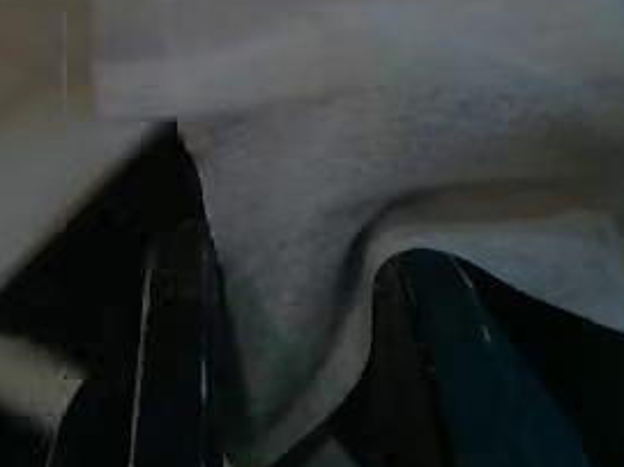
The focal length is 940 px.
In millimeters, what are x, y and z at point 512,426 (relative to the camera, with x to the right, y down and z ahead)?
(15, 15, 78)

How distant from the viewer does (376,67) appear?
9.9cm

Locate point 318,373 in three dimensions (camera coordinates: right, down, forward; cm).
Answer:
(0.0, 1.4, 9.9)

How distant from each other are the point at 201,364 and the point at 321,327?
21mm

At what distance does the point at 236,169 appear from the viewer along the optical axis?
10.0 centimetres

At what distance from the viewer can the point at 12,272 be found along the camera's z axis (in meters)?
0.950

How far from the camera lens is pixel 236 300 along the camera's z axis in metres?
0.096

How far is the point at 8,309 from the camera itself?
0.917m

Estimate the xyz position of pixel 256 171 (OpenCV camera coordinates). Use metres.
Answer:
(-0.006, -0.007, 0.099)

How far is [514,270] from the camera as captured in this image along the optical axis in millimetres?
105

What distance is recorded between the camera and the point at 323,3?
0.103 m

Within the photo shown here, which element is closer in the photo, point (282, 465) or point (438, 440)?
point (438, 440)

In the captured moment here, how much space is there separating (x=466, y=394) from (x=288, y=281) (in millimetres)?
23

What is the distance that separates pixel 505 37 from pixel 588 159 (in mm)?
16

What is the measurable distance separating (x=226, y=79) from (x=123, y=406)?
0.136 feet

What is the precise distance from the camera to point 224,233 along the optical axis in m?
0.098

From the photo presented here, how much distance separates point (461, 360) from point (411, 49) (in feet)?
0.112

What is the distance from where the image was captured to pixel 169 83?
0.357ft
